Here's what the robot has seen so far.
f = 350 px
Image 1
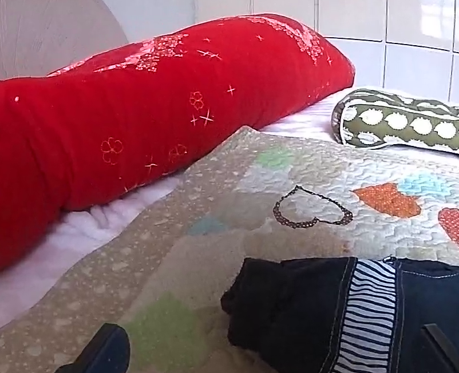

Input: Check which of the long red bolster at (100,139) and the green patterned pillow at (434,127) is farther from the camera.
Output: It would be the green patterned pillow.
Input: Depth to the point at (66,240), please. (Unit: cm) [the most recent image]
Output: Around 40.6 cm.
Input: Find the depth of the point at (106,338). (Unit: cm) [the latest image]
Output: Its depth is about 9.3 cm.
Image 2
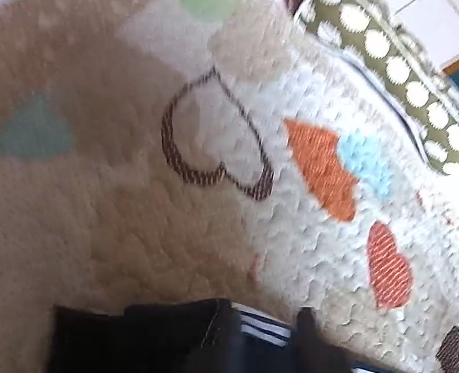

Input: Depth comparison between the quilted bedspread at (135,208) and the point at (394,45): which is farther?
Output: The point at (394,45) is the farther one.
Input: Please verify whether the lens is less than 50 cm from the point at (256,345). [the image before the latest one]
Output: yes
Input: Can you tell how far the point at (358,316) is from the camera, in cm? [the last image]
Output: The point at (358,316) sits about 26.4 cm away.
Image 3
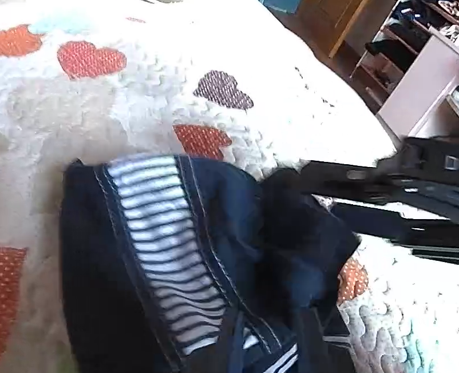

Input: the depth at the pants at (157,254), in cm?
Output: Approximately 18.8 cm.
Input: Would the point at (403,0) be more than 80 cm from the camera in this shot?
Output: yes
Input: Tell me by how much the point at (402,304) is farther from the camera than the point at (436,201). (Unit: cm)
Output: 13.9 cm.
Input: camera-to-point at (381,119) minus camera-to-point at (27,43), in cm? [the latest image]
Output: 142.9 cm behind.
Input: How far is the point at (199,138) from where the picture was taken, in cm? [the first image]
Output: The camera is 58.2 cm from the point at (199,138).
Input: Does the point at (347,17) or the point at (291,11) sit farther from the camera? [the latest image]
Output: The point at (291,11) is more distant.
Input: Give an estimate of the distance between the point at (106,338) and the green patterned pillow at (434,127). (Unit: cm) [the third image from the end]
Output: Around 68.2 cm, point to point.
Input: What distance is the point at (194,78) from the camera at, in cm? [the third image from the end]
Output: Close to 56.1 cm.
